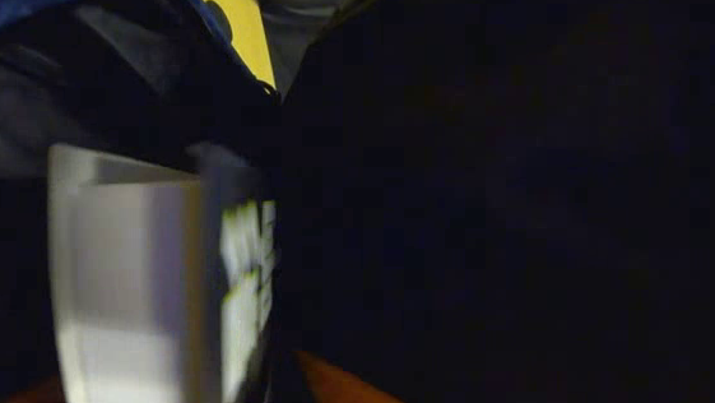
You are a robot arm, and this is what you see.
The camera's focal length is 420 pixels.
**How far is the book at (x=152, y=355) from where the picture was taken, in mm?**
55 millimetres

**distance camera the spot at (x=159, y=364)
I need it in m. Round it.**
0.06 metres

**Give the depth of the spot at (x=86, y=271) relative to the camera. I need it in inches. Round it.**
2 inches

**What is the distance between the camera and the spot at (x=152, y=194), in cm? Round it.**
5 centimetres

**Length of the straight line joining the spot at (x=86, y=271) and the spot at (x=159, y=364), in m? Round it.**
0.02 metres

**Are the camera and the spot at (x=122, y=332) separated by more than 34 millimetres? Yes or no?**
yes

